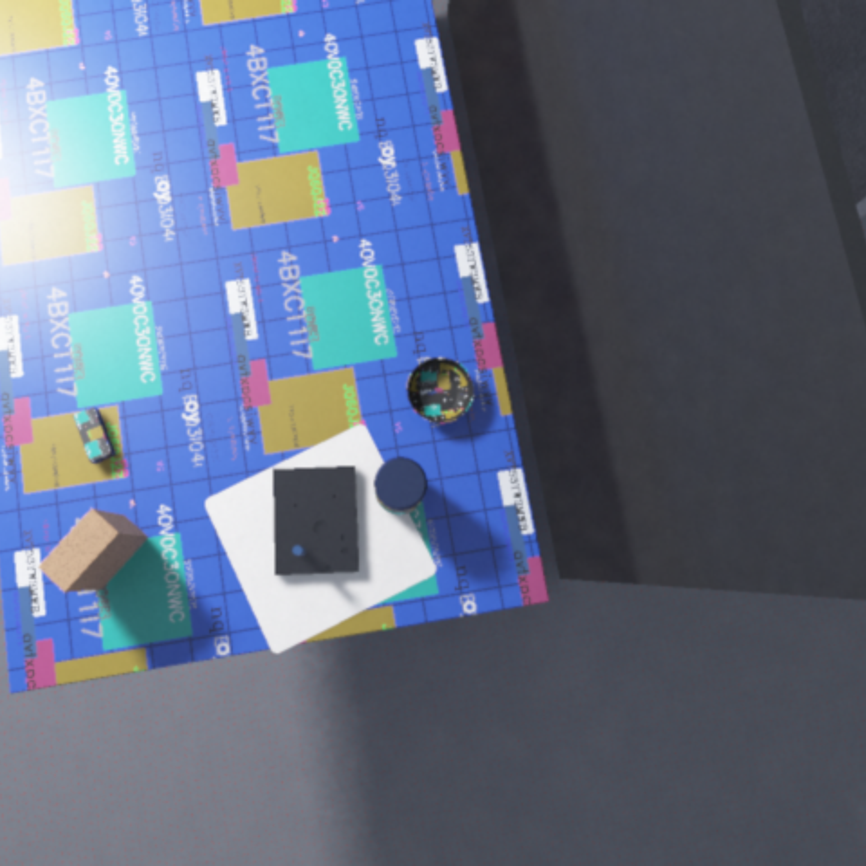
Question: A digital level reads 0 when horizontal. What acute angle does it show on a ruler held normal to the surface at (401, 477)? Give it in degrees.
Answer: 90°.

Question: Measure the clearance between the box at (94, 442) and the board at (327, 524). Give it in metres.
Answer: 0.239 m.

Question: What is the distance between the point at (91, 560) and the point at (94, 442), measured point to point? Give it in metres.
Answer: 0.211 m.

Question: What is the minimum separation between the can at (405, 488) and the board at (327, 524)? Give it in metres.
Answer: 0.027 m.

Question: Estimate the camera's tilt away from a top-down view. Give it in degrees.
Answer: 10°.

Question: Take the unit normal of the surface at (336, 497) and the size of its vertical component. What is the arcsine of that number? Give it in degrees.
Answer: 90°.

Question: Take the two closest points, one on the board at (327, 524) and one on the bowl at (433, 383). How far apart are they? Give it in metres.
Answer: 0.119 m.

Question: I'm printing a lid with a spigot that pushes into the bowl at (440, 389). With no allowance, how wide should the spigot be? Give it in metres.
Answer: 0.098 m.

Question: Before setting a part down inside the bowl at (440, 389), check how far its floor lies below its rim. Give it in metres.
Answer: 0.029 m.

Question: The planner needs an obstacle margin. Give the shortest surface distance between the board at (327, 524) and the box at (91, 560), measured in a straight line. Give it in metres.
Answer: 0.188 m.

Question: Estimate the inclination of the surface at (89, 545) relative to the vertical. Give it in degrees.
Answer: 89°.

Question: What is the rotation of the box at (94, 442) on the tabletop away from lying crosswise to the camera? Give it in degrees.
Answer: 67°.

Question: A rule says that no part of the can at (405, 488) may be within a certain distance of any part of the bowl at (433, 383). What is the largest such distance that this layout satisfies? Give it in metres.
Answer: 0.073 m.

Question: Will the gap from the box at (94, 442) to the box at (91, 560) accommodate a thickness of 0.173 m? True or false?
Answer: False.

